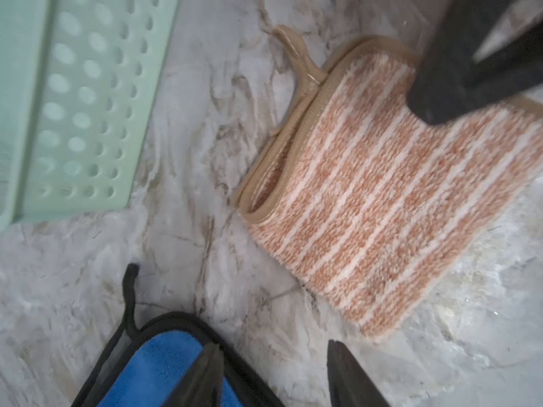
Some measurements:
lateral and vertical TCP move to the blue cloth @ x=161, y=370 (cm; use signs: + is right and up) ... (-8.6, -8.8)
the blue cloth @ x=161, y=370 offset from the gripper tips along pointing direction (cm) ... 4.7
